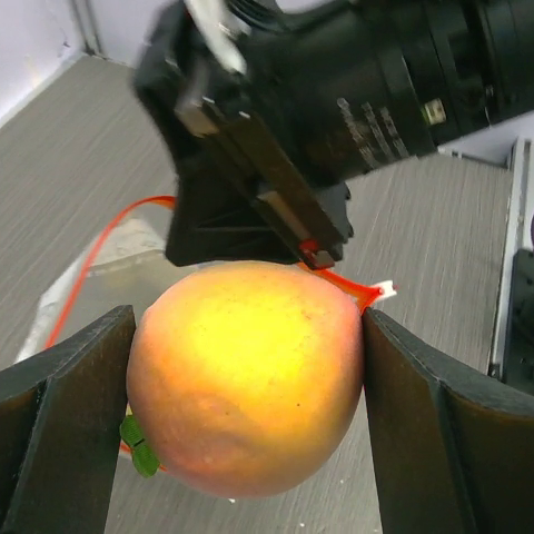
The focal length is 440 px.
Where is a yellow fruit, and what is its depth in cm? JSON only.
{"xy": [244, 373], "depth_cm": 10.8}
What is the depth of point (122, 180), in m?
0.576
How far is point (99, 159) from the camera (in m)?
0.599
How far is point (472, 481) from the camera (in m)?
0.069
